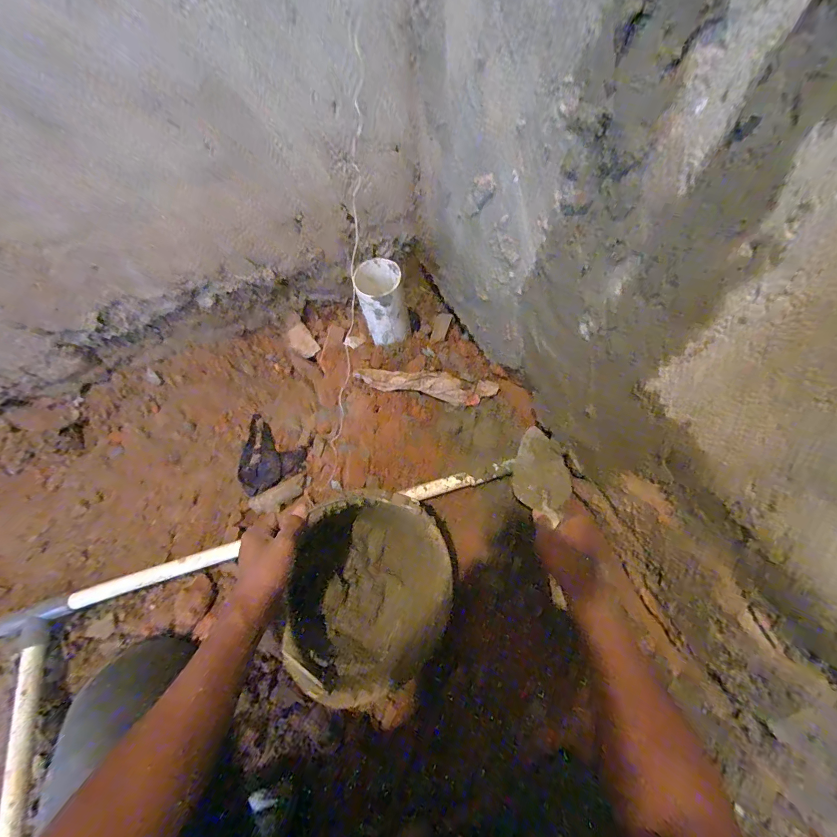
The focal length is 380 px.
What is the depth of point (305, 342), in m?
0.901
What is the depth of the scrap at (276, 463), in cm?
78.6
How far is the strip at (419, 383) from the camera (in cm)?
77.2
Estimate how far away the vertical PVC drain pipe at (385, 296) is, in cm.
76.3
